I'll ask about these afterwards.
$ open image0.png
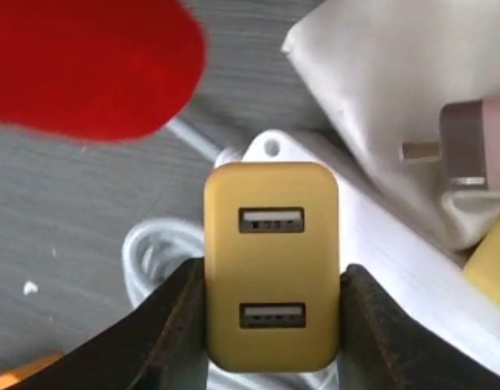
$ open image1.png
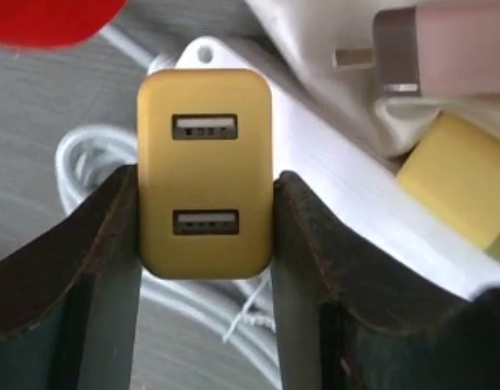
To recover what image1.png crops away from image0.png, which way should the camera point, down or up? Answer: Up.
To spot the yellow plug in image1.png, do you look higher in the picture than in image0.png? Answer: Yes.
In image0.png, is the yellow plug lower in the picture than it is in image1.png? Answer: Yes.
